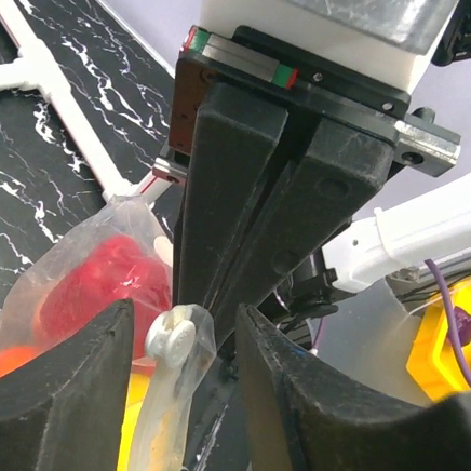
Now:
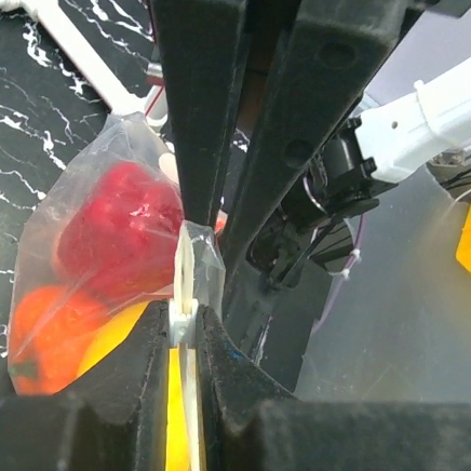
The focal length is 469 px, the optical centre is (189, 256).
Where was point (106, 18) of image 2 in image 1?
[111, 109]
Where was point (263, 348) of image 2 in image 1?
[215, 435]
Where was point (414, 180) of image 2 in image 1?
[372, 291]
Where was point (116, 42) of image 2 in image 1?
[116, 130]
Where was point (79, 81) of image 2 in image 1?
[78, 160]
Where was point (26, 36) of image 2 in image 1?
[36, 114]
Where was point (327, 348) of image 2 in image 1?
hidden
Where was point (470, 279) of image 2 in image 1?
[418, 390]
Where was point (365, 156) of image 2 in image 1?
[328, 266]
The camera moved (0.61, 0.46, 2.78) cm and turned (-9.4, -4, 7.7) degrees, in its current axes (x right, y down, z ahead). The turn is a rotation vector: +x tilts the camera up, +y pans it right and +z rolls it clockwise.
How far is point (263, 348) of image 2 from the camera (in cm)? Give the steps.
In image 1: (215, 435)
Lens distortion: small
Corrected for the turn = (215, 435) rotated by (9.4, 4, -7.7) degrees = (264, 346)
Shift in y = 346 − 348 = -2 px, too small to triangulate
Estimated depth ≈ 49.7 cm
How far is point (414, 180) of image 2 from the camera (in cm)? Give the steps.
In image 1: (372, 291)
Lens distortion: small
Corrected for the turn = (372, 291) rotated by (9.4, 4, -7.7) degrees = (410, 186)
Shift in y = 186 − 180 = 6 px, too small to triangulate
Estimated depth ≈ 71.8 cm
